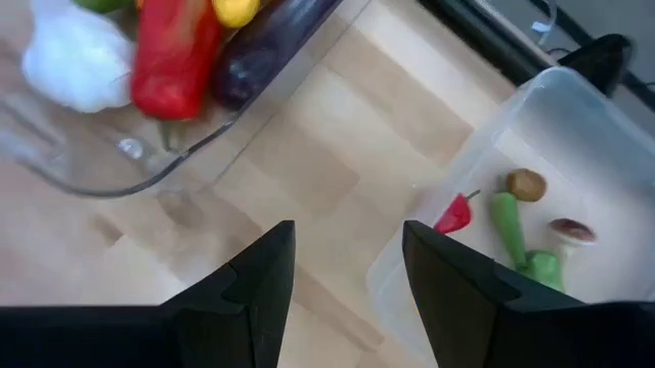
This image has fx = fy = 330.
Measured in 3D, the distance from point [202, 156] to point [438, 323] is 18.8 cm.
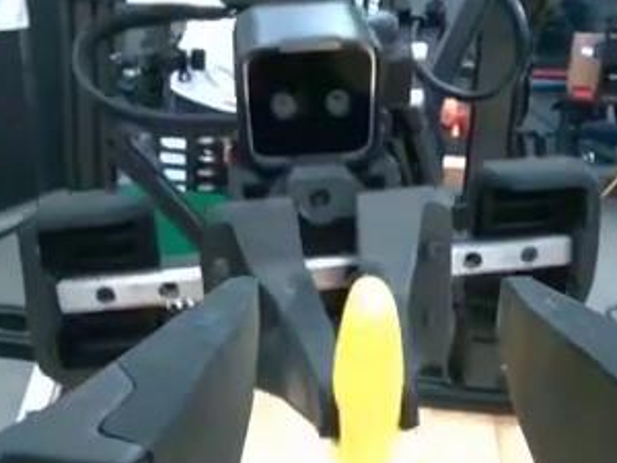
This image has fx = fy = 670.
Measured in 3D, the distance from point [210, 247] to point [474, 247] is 8.6 cm.
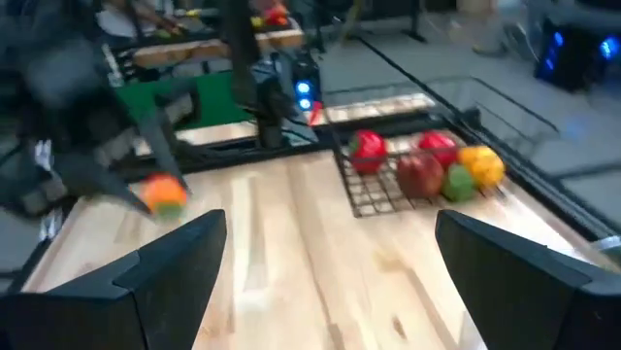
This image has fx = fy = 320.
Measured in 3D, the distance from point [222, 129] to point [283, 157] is 21.5 cm.
